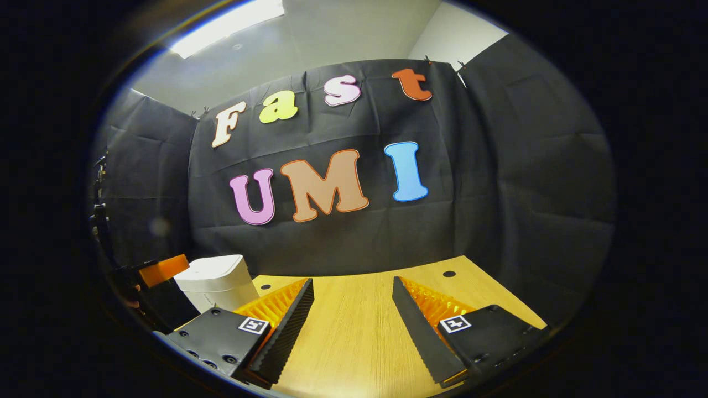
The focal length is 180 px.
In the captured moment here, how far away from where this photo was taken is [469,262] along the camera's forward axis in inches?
28.10

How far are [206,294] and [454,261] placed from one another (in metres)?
1.004

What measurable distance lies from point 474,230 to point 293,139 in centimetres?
104.7

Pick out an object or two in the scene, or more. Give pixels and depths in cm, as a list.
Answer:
- bin [215, 287]: 32.1 cm
- table [354, 331]: 44.7 cm

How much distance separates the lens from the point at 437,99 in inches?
27.24

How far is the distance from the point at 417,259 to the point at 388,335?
0.499 metres

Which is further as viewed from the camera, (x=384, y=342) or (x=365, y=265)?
(x=365, y=265)

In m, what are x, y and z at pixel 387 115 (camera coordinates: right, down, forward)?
(0.182, -0.546, 0.732)

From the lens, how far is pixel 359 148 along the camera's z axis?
0.770 meters

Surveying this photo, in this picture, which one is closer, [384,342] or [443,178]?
[384,342]

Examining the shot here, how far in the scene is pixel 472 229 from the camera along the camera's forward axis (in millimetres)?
773

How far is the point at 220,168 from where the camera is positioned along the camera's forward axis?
79.0 cm

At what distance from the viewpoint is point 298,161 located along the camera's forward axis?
31.38 inches

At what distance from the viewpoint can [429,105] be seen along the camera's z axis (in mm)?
705

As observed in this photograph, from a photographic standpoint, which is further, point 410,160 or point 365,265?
point 365,265

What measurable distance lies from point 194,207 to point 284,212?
62.3 cm

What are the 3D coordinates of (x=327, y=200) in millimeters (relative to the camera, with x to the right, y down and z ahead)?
(-97, -80, 814)

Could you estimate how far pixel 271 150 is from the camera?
806mm
